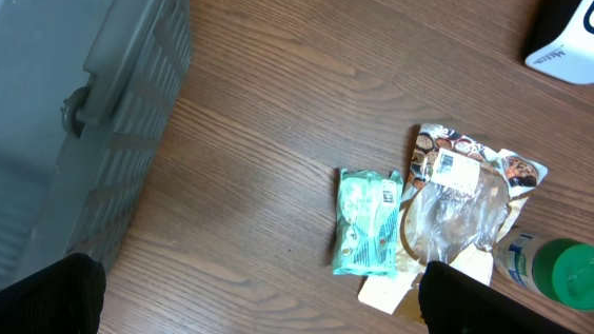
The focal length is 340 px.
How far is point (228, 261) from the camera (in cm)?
40.5
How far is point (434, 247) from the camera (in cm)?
39.2
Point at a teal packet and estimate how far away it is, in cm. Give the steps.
Pixel: (370, 193)
Edge pixels: (363, 275), (371, 172)
Size in the image = √((371 − 363)² + (275 − 172)²) = 103 px
Actual size ≈ 11.5 cm
Depth = focal length × actual size / size in the image = 340 × 11.5 / 103 = 38.0 cm
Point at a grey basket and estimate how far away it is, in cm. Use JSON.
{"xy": [54, 38], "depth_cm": 38.2}
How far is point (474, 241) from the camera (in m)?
0.390
